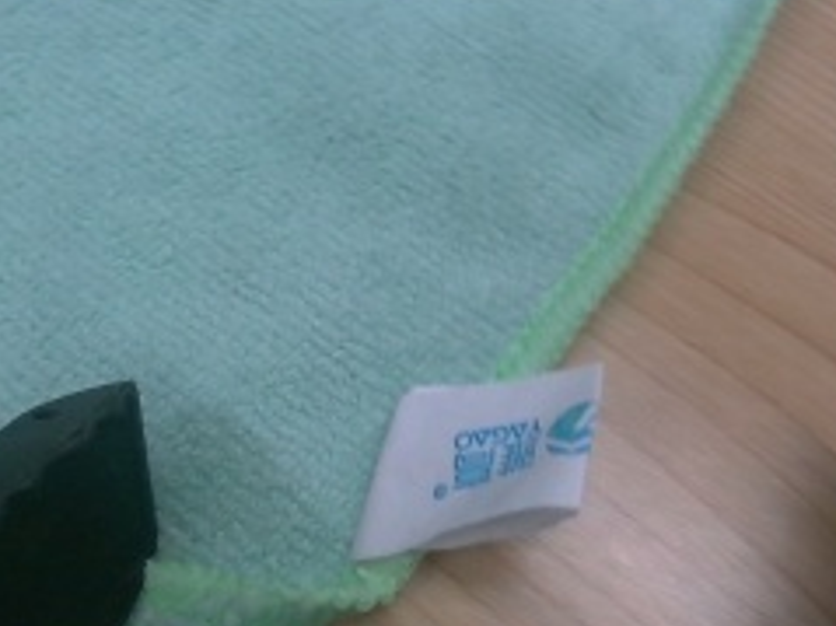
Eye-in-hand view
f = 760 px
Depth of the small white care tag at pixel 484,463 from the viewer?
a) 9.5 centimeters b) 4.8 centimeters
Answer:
a) 9.5 centimeters
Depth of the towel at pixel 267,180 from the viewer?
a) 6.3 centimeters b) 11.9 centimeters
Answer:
b) 11.9 centimeters
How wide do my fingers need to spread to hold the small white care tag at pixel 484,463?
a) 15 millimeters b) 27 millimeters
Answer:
b) 27 millimeters
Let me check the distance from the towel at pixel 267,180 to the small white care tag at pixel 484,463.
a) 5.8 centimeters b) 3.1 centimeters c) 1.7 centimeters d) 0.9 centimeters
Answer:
a) 5.8 centimeters
